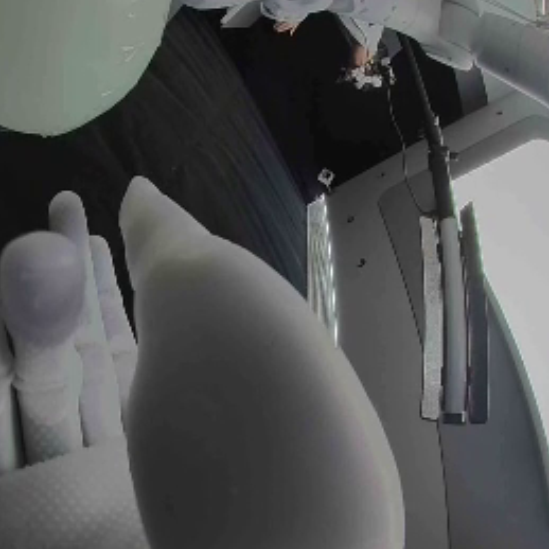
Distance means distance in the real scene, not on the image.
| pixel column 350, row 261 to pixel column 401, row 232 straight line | 0.467 metres |
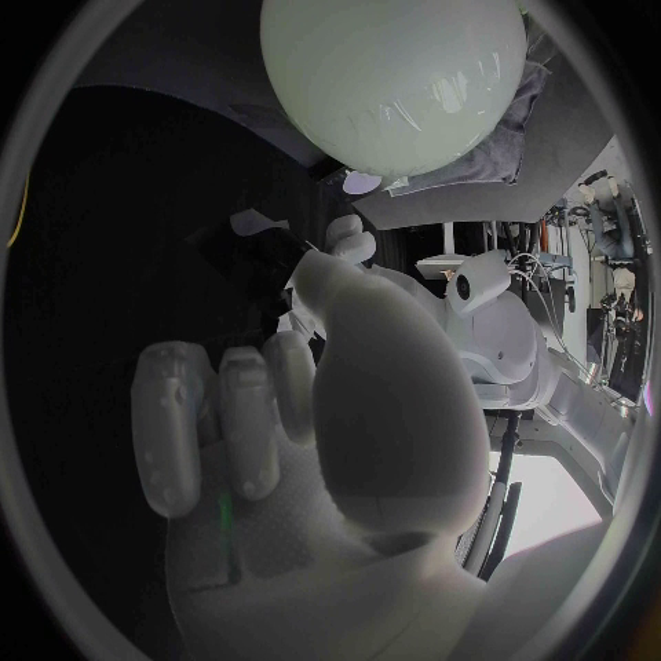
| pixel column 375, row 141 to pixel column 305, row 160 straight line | 0.302 metres |
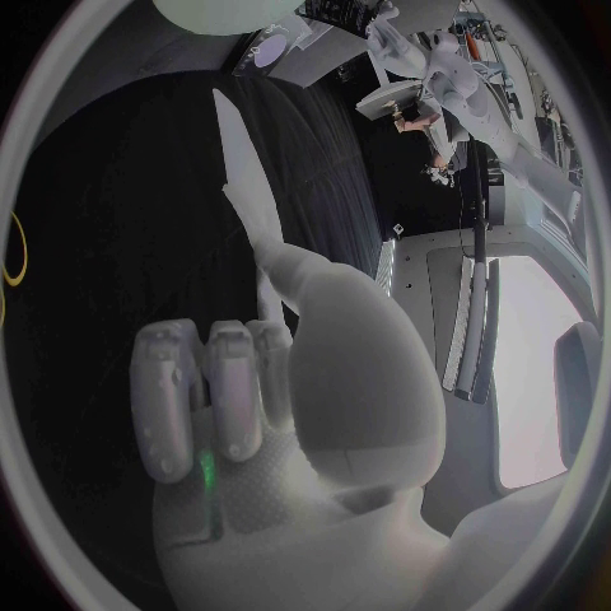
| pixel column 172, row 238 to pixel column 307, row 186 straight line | 0.901 metres |
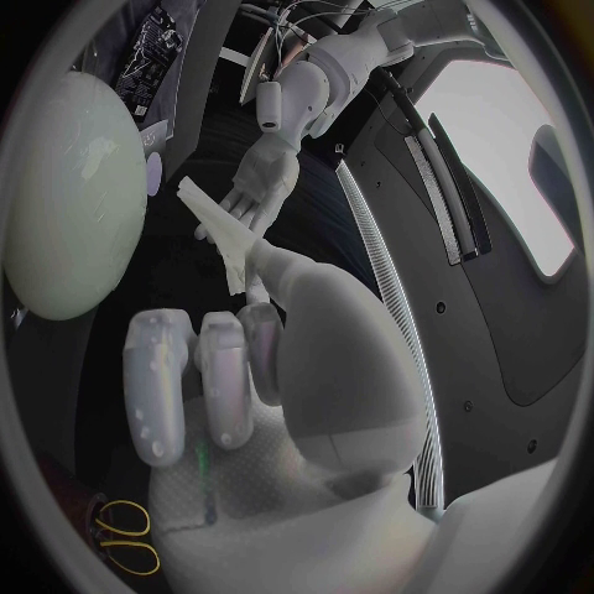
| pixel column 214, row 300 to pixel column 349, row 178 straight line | 2.469 metres |
